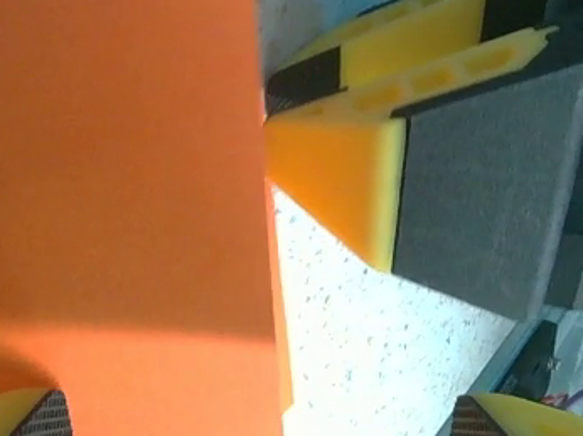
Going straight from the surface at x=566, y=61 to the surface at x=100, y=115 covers 3.3 inches.
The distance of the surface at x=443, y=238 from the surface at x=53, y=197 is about 3.2 inches.
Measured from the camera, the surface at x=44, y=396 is 3.3 inches away.
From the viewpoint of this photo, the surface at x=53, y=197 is 3.3 inches away.
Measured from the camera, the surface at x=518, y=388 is 18.3 inches away.
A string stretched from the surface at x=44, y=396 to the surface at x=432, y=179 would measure 3.2 inches.
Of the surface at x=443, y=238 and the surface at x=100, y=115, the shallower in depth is the surface at x=100, y=115.
